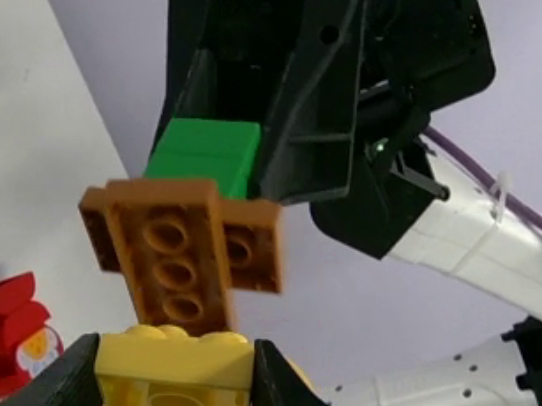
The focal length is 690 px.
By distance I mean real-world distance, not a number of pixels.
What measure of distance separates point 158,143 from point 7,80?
418mm

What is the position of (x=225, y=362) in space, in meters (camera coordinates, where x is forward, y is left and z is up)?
(0.135, 0.009, -0.032)

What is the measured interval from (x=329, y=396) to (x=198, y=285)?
40.0cm

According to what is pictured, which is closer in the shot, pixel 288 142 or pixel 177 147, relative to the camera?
pixel 177 147

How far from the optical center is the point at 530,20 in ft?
2.387

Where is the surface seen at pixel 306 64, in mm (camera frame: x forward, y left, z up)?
(263, -12, 50)

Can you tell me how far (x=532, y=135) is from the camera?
0.764m

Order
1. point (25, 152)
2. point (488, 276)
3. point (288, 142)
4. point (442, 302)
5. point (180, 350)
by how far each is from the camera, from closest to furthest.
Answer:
point (180, 350) < point (288, 142) < point (488, 276) < point (25, 152) < point (442, 302)

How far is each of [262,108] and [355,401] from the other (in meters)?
0.337

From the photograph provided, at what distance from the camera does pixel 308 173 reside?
285 millimetres

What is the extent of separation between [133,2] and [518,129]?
433mm

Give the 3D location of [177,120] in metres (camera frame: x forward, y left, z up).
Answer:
(0.242, 0.033, 0.028)

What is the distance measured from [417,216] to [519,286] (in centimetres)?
10.0

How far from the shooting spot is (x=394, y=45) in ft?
1.185

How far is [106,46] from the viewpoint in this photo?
30.83 inches

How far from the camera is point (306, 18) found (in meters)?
0.272

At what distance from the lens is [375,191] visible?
391mm

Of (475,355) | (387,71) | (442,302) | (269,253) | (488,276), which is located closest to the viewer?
(269,253)

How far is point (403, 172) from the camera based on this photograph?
1.317ft

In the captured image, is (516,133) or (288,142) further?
(516,133)

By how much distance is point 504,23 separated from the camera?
2.398 feet

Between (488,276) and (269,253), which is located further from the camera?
(488,276)
